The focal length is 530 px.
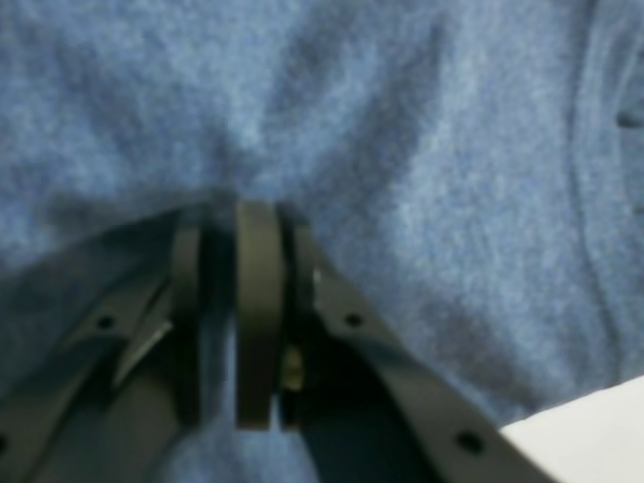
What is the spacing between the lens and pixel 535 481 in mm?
61

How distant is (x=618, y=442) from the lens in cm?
25.5

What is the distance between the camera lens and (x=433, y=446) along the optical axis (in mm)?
63

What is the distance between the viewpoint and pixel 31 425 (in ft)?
0.20

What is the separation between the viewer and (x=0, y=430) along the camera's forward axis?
58mm

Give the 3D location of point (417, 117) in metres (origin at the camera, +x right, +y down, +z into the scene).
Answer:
(0.026, -0.035, 0.158)

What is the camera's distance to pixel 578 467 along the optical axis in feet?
0.79

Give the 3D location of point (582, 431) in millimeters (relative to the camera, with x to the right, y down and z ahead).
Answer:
(110, 82, 243)

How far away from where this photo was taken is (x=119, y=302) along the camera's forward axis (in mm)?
87

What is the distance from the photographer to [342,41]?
14.3 cm

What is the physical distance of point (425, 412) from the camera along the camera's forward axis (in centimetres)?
6.8
